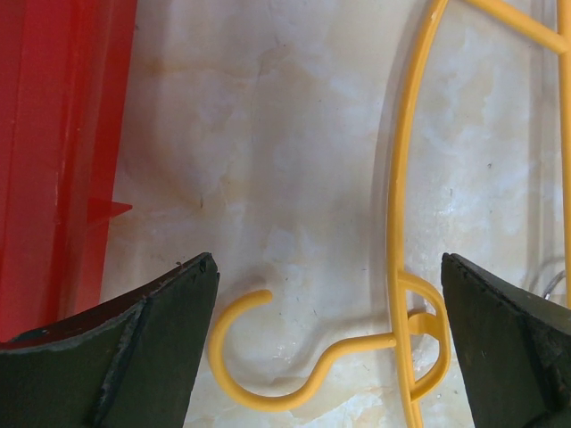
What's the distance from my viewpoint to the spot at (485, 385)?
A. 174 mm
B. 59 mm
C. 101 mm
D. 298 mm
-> C
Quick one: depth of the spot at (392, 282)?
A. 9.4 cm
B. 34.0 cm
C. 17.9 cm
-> C
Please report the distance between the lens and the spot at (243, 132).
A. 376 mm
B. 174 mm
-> B
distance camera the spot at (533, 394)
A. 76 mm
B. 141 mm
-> A
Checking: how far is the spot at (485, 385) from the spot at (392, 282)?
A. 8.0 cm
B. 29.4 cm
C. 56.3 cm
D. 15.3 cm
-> A
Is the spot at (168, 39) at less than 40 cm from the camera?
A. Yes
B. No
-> A
